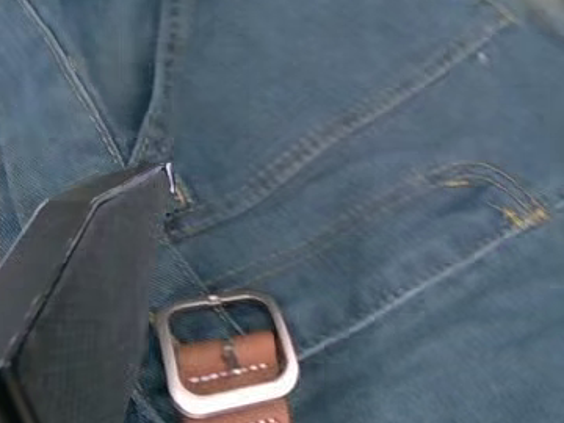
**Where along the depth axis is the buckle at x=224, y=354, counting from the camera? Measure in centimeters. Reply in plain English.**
It's 21.3 centimeters away.

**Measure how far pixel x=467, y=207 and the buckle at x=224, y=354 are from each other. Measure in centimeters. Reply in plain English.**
Around 11.8 centimeters, point to point.

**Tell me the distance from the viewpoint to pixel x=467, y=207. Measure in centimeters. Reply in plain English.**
Close to 25.7 centimeters.

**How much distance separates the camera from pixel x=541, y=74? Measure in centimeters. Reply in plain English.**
Close to 29.4 centimeters.

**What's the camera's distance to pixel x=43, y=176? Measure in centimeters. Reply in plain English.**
Pixel x=43, y=176 sits about 25.7 centimeters away.

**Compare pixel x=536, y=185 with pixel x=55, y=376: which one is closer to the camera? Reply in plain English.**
The closer one is pixel x=55, y=376.

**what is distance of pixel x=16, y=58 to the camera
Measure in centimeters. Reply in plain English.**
It's about 27.6 centimeters away.

